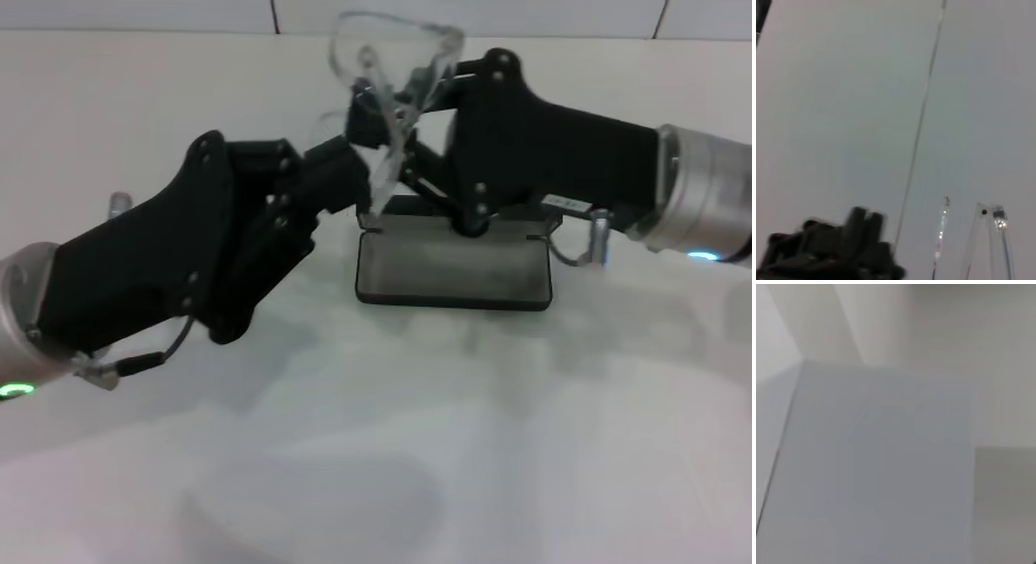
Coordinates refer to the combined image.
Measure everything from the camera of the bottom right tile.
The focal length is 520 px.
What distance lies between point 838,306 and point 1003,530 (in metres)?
1.065

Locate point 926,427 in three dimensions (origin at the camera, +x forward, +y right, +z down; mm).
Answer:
(1071, 63, 7)

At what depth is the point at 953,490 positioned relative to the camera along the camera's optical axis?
0.990 metres

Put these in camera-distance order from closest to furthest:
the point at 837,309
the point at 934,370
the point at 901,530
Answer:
the point at 901,530, the point at 837,309, the point at 934,370

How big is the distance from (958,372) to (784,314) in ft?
4.548

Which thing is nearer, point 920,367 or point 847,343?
point 847,343

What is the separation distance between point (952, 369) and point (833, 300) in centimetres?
106.3

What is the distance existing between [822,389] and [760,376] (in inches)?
7.25

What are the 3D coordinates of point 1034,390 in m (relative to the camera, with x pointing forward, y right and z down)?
(2.322, 0.628, -0.155)

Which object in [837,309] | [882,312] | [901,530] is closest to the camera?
[901,530]

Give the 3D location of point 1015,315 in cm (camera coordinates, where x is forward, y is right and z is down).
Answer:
(258.1, 59.6, -54.1)

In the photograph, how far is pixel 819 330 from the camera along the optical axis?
1402 millimetres

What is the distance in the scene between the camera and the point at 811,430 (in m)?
1.074

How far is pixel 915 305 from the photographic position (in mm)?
2733

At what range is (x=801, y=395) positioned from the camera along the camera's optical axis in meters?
1.122

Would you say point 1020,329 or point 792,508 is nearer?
point 792,508

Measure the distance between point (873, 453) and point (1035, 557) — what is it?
1.137m

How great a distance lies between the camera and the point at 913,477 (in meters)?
1.008

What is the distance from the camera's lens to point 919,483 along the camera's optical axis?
1.001 metres

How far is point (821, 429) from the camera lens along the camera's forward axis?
1.076 meters

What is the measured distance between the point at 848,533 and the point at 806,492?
0.118m

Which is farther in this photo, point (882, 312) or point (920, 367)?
point (920, 367)

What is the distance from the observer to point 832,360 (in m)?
1.511
